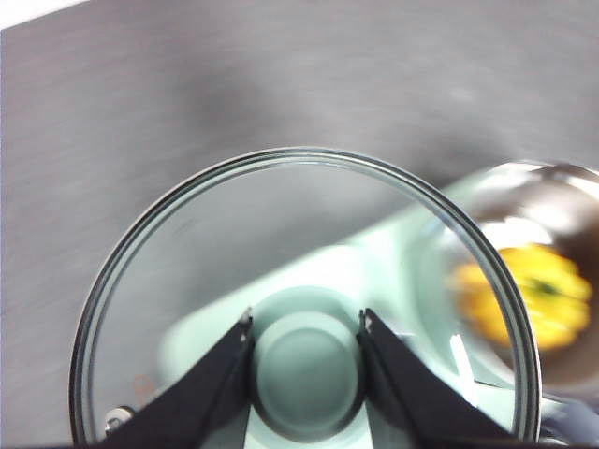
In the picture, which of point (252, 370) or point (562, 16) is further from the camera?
point (562, 16)

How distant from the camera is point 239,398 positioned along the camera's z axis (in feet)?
0.301

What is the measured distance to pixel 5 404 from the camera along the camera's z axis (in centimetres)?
35.8

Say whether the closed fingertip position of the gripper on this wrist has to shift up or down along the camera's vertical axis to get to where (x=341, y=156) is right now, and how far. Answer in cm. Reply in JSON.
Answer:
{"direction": "up", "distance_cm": 5.6}

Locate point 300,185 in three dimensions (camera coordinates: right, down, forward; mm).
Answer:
(-6, -39, 418)

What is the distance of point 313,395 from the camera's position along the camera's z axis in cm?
9.8

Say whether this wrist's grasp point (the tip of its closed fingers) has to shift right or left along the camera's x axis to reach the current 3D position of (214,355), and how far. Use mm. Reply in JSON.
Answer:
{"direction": "left", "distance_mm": 21}

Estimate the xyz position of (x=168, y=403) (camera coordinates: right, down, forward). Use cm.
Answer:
(-2.5, 3.2, 7.7)

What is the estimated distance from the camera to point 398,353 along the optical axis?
0.093 m

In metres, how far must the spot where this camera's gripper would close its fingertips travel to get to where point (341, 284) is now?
0.229

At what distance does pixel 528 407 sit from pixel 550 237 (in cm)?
22.3

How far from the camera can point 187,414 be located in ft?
0.241

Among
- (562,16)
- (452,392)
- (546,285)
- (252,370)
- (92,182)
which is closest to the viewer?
(452,392)

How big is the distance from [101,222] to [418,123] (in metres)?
0.334

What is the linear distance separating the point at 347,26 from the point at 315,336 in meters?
0.453

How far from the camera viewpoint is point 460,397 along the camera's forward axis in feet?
0.248

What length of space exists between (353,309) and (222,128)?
14.11 inches

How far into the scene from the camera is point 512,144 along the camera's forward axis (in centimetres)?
45.1

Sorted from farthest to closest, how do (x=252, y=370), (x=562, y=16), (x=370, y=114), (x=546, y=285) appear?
(x=562, y=16) > (x=370, y=114) > (x=546, y=285) > (x=252, y=370)

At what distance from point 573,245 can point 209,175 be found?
299 millimetres

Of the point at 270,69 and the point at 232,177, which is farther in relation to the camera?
the point at 270,69

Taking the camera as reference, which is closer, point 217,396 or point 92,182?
point 217,396

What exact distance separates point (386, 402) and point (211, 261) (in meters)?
0.324

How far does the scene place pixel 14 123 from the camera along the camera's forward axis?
0.424m

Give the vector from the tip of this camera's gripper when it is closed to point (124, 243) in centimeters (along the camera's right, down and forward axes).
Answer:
(-6.6, -2.3, 3.0)

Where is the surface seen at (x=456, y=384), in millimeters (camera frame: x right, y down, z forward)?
(104, 111, 296)

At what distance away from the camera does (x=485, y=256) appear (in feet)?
0.510
